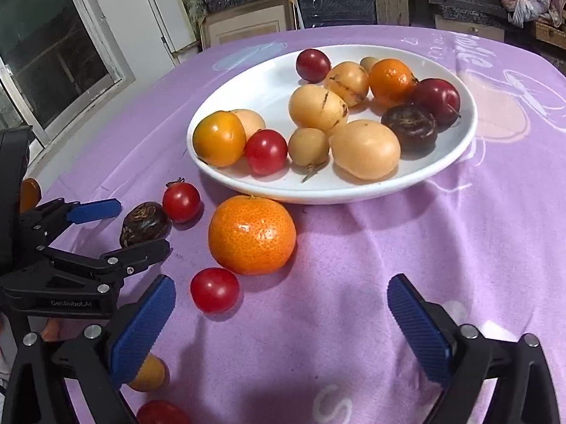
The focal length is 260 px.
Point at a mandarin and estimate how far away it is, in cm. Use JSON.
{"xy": [250, 232], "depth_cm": 12.2}
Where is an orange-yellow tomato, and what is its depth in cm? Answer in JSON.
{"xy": [220, 137], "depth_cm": 16.5}
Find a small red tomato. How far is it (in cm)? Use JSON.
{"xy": [180, 198], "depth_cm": 18.1}
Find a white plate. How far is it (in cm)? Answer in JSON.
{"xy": [264, 88], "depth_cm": 28.8}
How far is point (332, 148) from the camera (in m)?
0.165
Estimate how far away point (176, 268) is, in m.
0.171
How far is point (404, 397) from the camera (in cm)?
8.5
